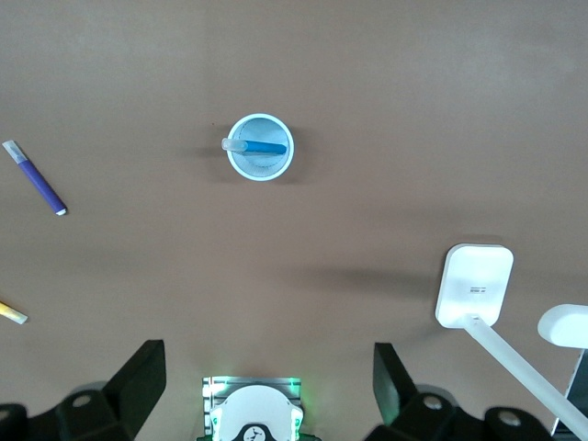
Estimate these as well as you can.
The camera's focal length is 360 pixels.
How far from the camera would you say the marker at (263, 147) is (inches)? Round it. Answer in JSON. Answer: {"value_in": 20}
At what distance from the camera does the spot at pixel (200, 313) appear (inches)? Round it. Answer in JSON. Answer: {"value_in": 26}
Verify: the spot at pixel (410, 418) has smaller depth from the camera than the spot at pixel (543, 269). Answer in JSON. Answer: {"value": true}
